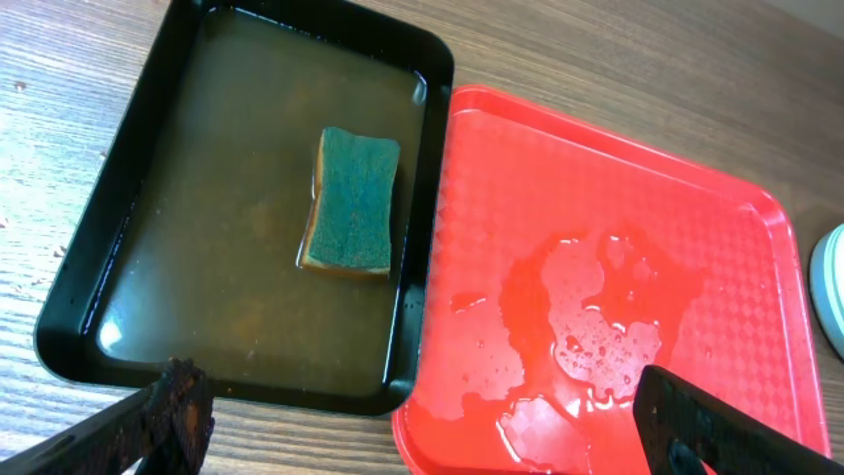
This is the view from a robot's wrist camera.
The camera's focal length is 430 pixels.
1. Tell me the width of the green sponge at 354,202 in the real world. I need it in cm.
5.2 cm
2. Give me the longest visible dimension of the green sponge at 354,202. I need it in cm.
around 9.1 cm
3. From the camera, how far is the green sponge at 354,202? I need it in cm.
27.4 cm from the camera.
